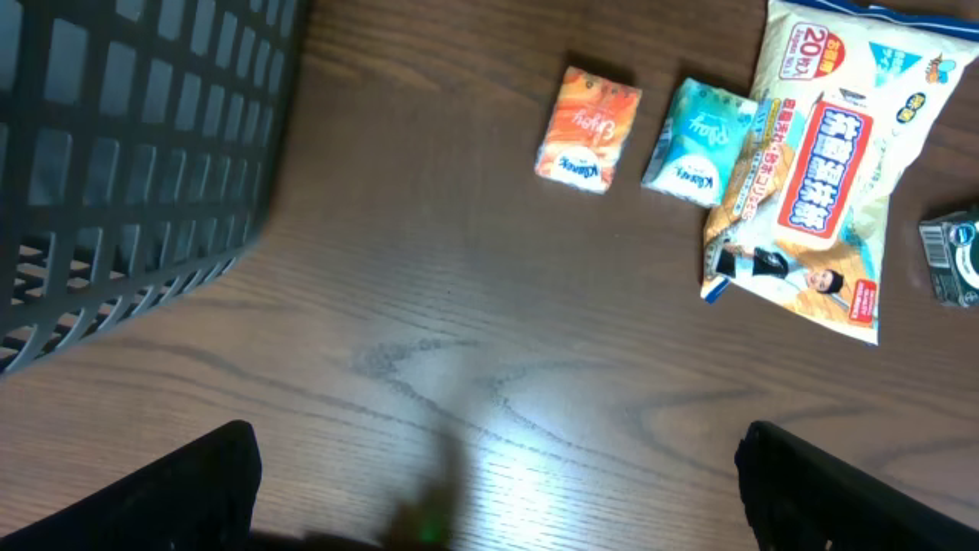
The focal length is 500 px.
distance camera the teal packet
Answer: roughly 0.325m
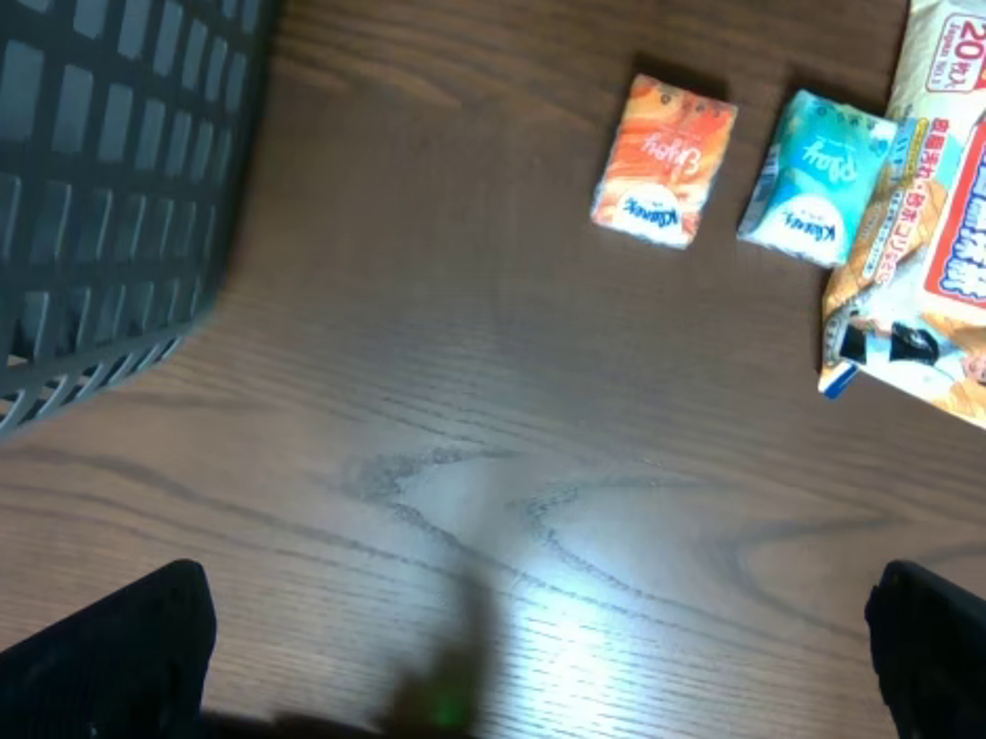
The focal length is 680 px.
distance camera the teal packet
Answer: roughly 0.325m
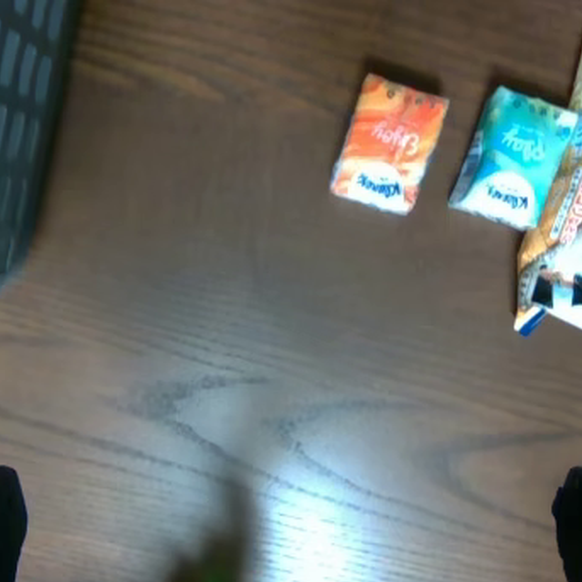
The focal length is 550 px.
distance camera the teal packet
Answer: roughly 0.325m
